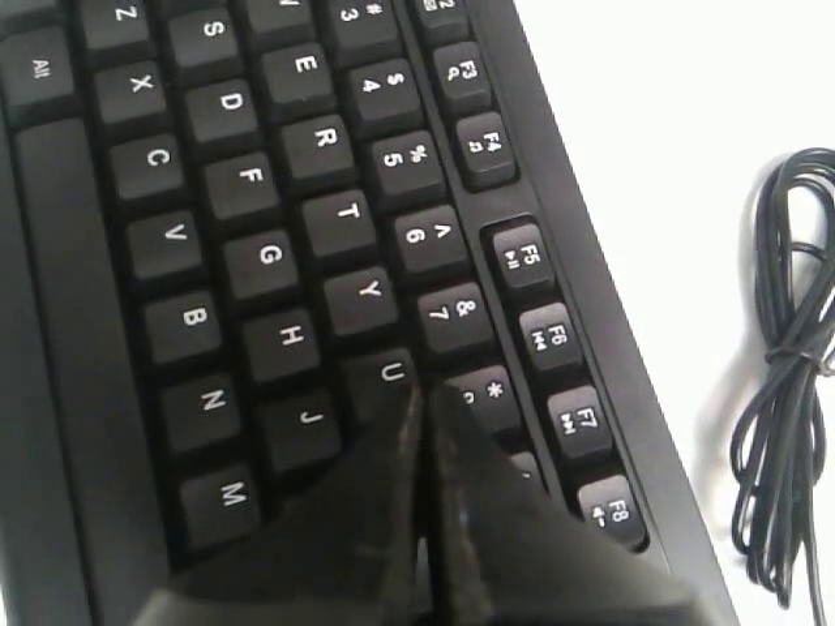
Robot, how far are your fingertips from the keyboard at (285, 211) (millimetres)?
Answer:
around 66 millimetres
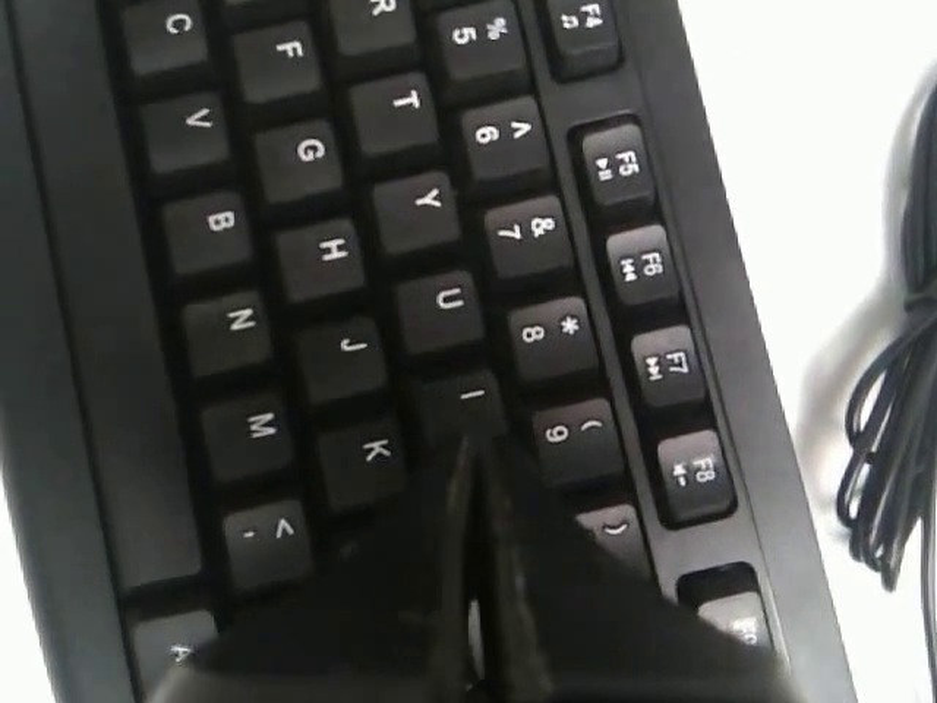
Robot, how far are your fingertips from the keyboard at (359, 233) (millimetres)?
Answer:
around 56 millimetres
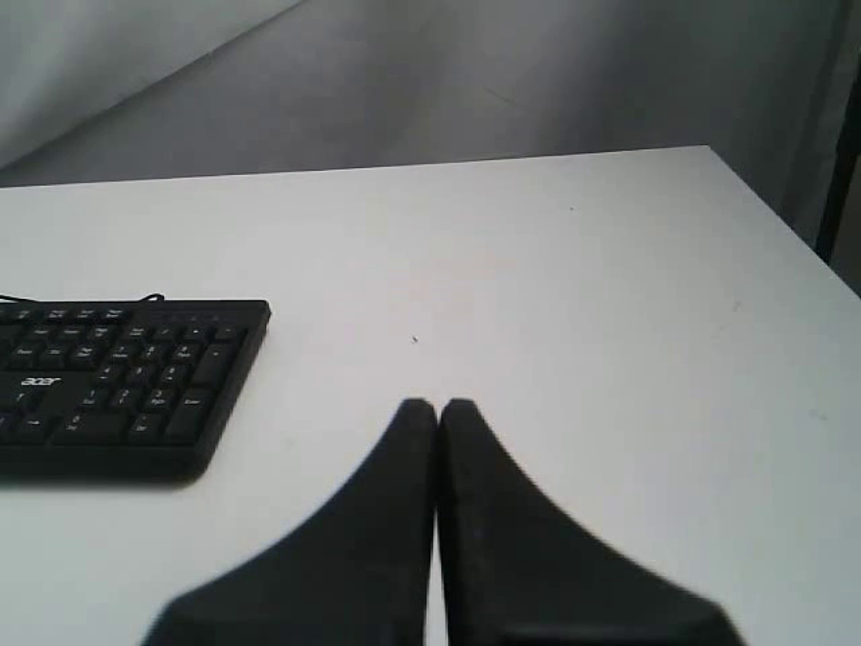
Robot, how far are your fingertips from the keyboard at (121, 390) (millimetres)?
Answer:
around 275 millimetres
